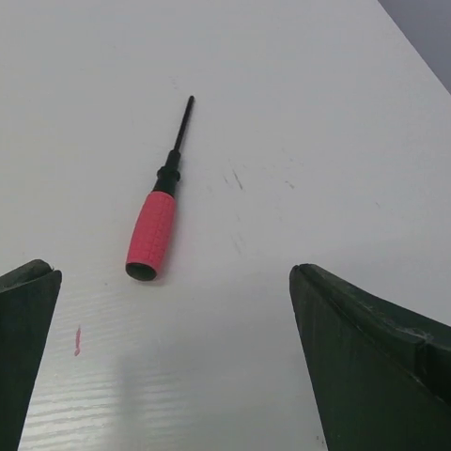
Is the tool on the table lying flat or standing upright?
Lying flat
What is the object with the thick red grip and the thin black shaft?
It is a screwdriver.
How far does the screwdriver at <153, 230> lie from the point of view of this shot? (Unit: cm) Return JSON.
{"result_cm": 24.0}
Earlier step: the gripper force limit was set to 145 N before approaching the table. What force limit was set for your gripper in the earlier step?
145 N
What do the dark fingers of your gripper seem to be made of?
They seem to be made of dark plastic or rubber.
